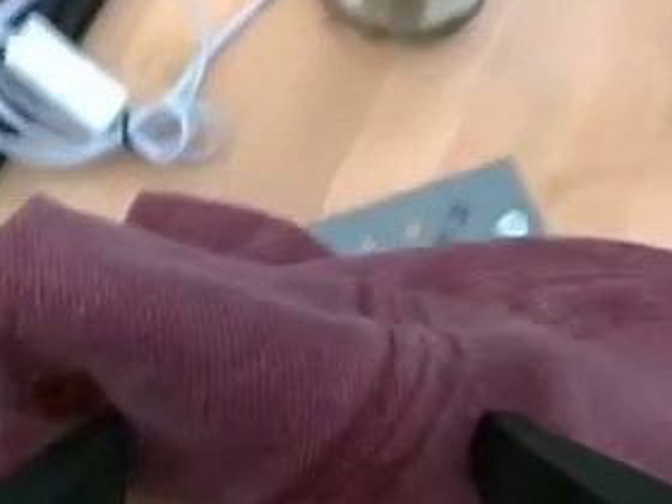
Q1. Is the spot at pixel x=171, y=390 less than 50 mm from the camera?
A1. no

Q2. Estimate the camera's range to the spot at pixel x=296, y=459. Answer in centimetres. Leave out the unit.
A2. 9.9

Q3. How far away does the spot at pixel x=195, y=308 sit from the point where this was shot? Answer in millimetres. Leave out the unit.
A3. 96

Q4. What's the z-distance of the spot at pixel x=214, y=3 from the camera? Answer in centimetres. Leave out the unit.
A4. 43.0

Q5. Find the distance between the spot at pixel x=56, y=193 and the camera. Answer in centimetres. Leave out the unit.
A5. 38.3

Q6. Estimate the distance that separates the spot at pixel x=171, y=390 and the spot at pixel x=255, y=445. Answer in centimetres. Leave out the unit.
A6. 1.3

